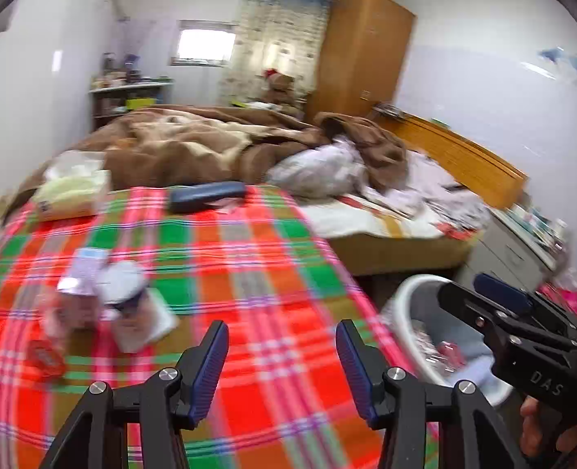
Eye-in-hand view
Estimate the distance that separates the bin at (418, 292) and the plaid tablecloth at (247, 259). Answer: 27.6 cm
the depth at the point at (332, 95)? Answer: 203.0 cm
Compute the depth of the plaid tablecloth at (247, 259) in camera coordinates. Answer: 32.0 cm
distance camera the dark blue case at (206, 196) Answer: 39.2 cm
I need the actual distance from the white cup at (124, 288) to the point at (332, 95), not the on-screen one. Answer: 234.4 cm
closest to cam between the white cup at (124, 288) and the white napkin at (160, 322)? Answer: the white cup
Given 20 cm, is the bin at (418, 292) nearer the camera than that? Reply YES or NO. Answer: NO
